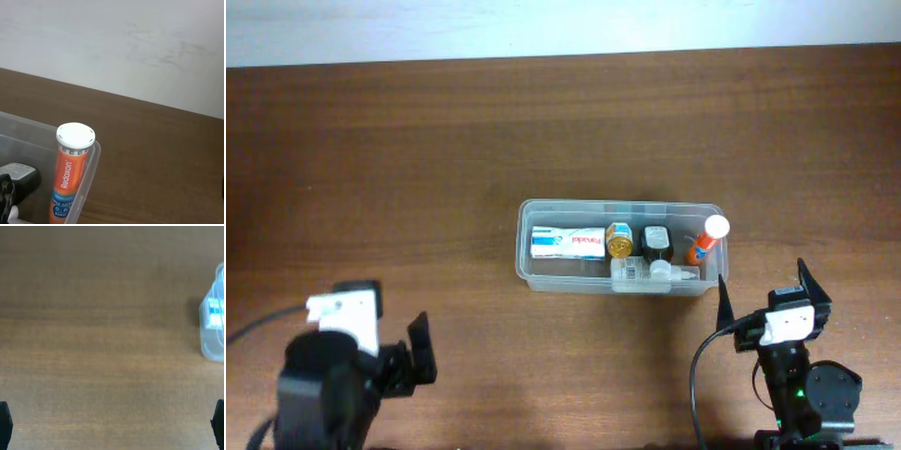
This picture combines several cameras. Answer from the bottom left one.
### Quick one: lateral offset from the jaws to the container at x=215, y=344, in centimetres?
Roughly 15.4 centimetres to the right.

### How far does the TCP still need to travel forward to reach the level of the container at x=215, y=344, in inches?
About 8.2 inches.

